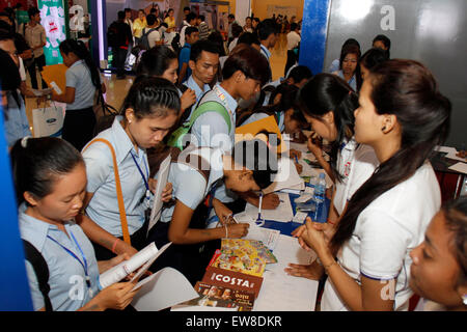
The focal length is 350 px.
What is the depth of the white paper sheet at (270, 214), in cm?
235.5
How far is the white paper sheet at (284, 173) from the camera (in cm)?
271.9
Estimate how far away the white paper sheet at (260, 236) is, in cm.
205.5
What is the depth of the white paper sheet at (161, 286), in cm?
137.3
